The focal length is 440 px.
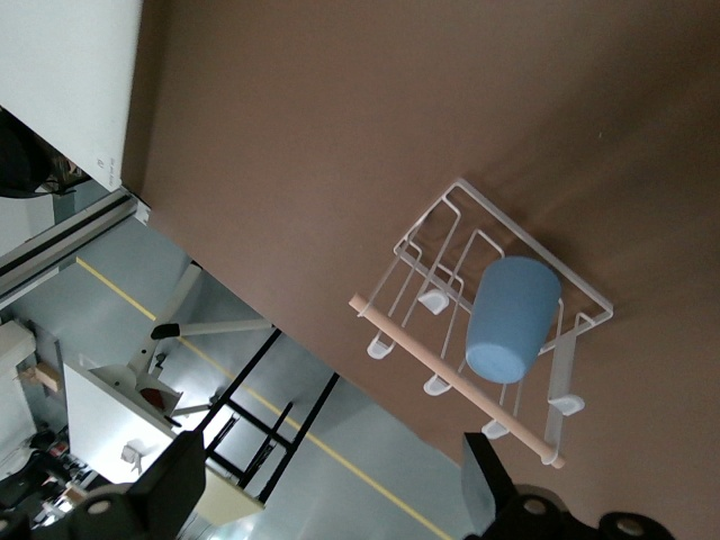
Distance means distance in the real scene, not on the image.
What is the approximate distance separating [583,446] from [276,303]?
517 mm

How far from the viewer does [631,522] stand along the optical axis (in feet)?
0.309

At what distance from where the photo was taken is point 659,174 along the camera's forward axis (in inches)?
14.58

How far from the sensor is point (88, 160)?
0.677 meters

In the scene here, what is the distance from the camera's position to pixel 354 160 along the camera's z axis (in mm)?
487

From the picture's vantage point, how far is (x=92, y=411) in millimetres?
1650

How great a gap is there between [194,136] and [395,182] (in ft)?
0.921

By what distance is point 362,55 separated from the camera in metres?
0.410

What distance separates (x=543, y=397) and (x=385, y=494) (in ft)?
8.306

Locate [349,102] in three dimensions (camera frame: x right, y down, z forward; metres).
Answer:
(-0.015, -0.177, 0.447)

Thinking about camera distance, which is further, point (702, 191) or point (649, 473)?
point (649, 473)

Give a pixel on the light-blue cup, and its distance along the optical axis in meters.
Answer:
(513, 317), 0.381 meters

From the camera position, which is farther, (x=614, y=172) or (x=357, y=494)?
(x=357, y=494)

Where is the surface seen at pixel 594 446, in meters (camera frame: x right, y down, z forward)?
(0.333, 0.246, 0.622)

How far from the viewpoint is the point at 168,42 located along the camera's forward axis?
1.613 ft

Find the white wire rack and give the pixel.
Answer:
[476,206]

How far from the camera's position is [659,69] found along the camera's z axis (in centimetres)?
32.6

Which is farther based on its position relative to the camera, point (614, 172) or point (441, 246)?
point (441, 246)

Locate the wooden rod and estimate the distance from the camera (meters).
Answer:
[450,378], 0.391 meters

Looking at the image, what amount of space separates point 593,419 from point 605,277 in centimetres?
24.6
